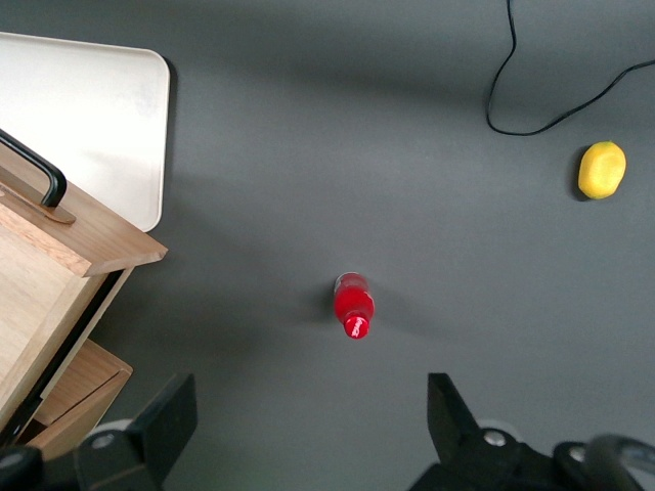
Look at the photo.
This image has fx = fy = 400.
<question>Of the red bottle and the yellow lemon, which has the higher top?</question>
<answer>The red bottle</answer>
